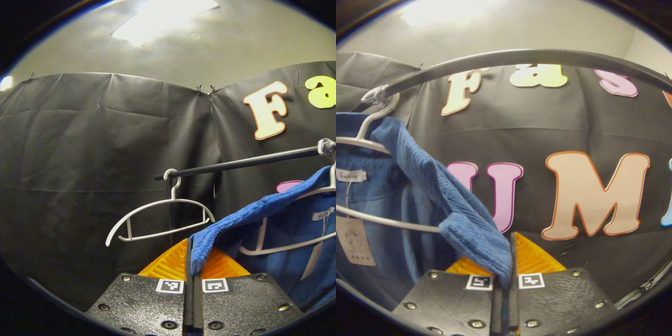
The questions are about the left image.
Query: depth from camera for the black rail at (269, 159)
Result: Roughly 21.1 cm.
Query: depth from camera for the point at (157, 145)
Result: Roughly 65.0 cm.
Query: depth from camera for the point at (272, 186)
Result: Roughly 52.7 cm.
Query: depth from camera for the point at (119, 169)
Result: Roughly 53.4 cm.
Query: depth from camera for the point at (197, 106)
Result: Roughly 89.8 cm.
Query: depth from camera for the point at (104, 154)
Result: Roughly 52.2 cm.
